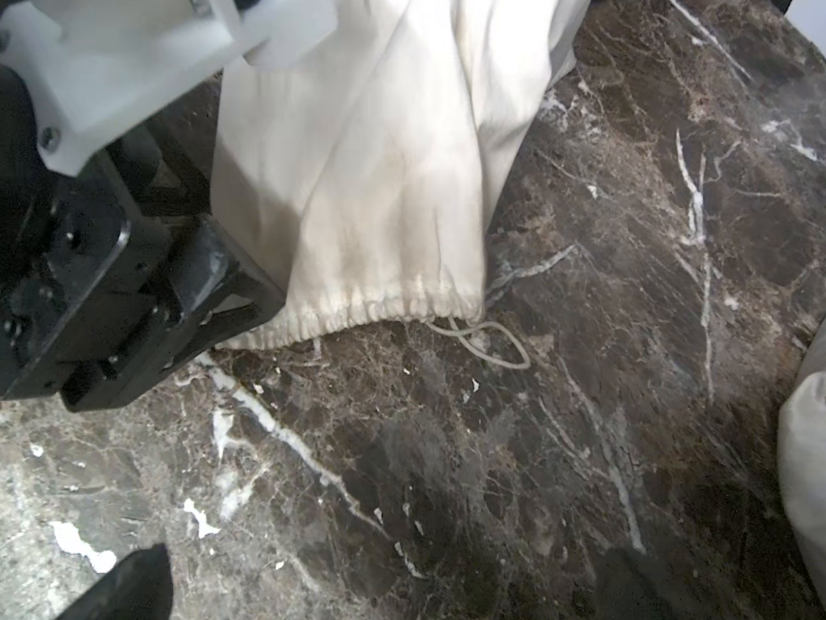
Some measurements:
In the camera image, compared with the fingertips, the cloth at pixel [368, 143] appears higher.
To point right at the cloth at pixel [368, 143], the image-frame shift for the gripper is up.
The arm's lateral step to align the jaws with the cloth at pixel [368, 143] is 0.6cm to the left.
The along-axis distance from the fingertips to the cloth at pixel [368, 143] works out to 13.4cm.
